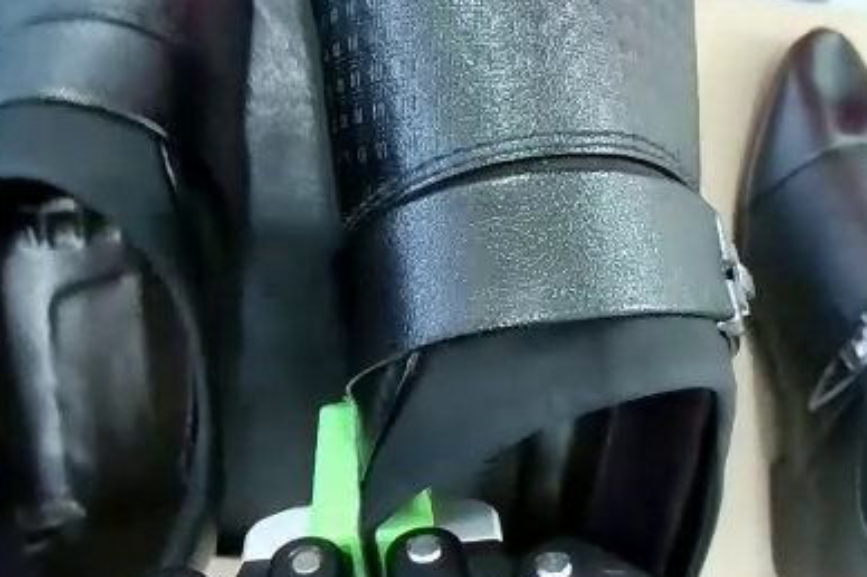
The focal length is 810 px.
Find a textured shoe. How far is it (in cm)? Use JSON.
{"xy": [541, 269], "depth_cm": 9.9}
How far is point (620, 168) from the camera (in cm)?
10.4
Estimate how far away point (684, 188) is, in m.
0.11
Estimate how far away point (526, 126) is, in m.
0.10
